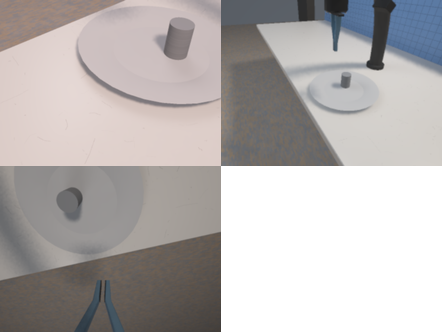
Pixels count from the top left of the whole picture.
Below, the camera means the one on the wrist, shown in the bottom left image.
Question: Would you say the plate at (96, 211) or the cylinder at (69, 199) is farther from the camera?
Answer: plate

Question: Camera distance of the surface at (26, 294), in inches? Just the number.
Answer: 53.4

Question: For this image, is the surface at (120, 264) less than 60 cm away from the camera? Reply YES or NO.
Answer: NO

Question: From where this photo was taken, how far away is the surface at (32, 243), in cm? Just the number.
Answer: 32.3

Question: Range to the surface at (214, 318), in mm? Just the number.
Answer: 1844

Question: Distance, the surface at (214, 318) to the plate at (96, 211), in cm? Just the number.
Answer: 254.9

